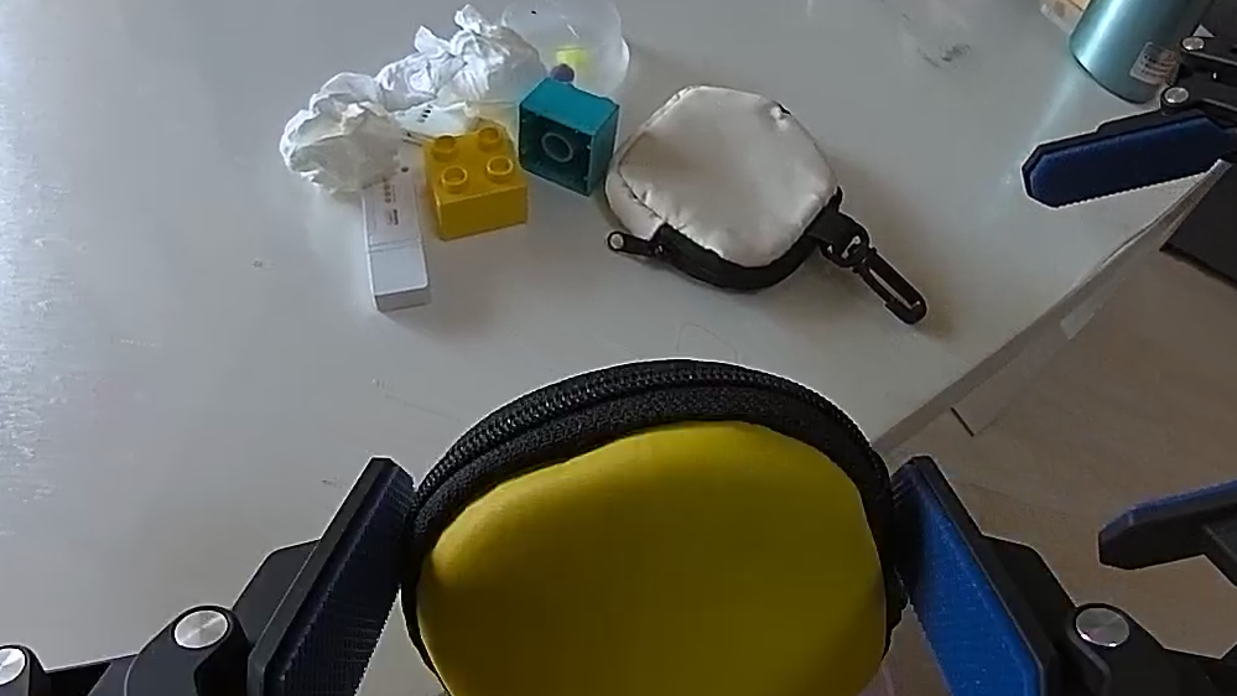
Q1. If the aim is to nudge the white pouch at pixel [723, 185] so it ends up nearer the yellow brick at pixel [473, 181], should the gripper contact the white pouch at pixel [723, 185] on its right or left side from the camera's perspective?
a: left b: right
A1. b

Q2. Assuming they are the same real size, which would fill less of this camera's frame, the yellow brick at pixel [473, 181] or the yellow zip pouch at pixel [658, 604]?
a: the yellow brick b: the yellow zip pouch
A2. a

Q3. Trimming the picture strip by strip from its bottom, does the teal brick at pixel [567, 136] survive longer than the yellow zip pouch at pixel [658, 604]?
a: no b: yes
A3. b

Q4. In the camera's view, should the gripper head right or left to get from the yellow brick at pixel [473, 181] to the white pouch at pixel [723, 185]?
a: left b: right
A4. b

